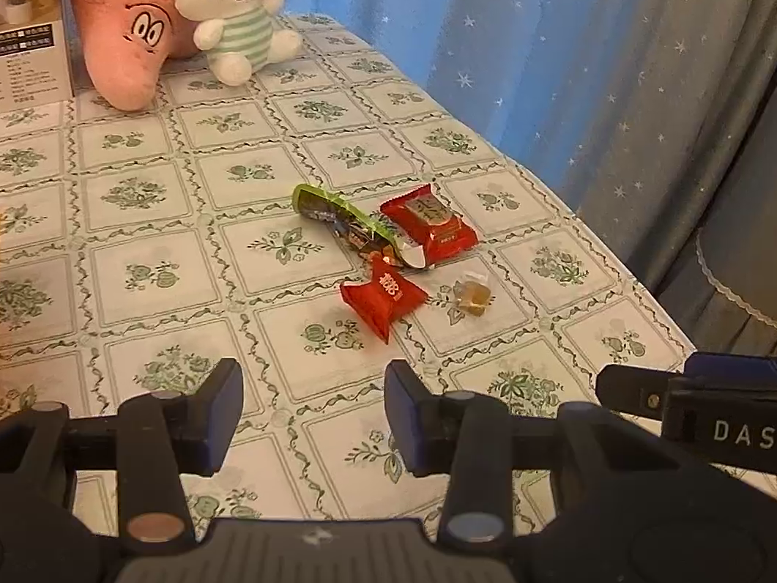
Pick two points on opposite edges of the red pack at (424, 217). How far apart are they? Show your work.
True size: about 6.2 cm
Edges: (405, 195), (456, 255)
Size in the image = sqrt((456 - 405)^2 + (255 - 195)^2) = 79 px
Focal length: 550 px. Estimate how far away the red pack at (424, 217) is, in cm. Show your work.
Distance from the camera = focal length * true size / size in the image = 550 * 6.2 / 79 = 43.2 cm
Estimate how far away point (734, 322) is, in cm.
99.3
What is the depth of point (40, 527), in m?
0.055
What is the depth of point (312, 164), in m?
0.482
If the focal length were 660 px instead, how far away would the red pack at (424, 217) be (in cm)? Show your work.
Distance from the camera = focal length * true size / size in the image = 660 * 6.2 / 79 = 51.8 cm
